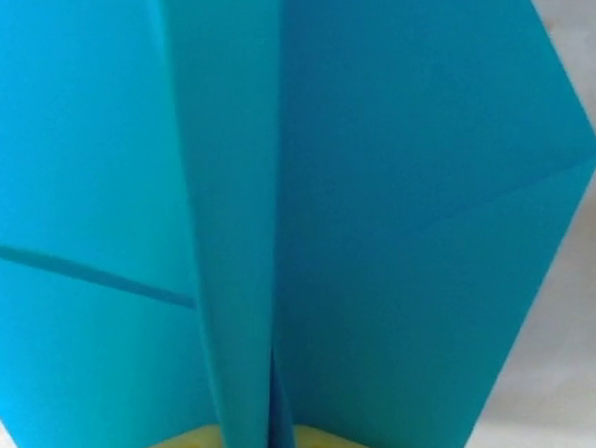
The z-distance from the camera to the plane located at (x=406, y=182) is 9.0 cm.
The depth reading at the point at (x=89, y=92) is 8.1 cm.
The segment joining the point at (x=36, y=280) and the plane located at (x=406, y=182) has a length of 6.1 cm.
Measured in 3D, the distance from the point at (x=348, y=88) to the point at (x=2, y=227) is 5.9 cm.
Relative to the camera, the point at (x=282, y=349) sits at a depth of 9.0 cm.
